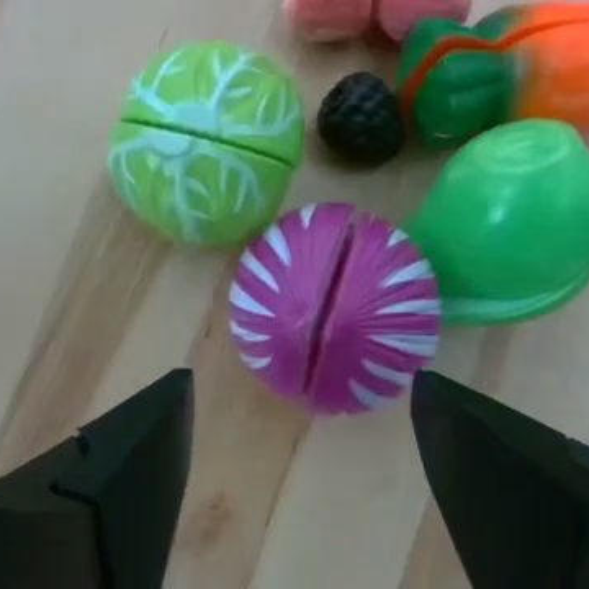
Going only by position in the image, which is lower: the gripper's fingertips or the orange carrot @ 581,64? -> the gripper's fingertips
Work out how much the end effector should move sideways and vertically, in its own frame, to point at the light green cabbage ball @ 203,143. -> left by 2.2 cm, then up by 4.8 cm
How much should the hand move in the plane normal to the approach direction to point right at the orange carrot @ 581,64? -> right by 7.7 cm, then up by 6.7 cm
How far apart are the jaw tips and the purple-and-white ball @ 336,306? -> approx 2.3 cm
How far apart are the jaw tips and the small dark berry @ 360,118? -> approx 8.3 cm
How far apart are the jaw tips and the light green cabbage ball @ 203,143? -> approx 6.0 cm
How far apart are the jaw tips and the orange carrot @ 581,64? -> approx 11.7 cm
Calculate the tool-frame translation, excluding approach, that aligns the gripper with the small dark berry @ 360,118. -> right by 1.9 cm, then up by 5.3 cm
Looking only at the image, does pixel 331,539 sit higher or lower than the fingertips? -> lower
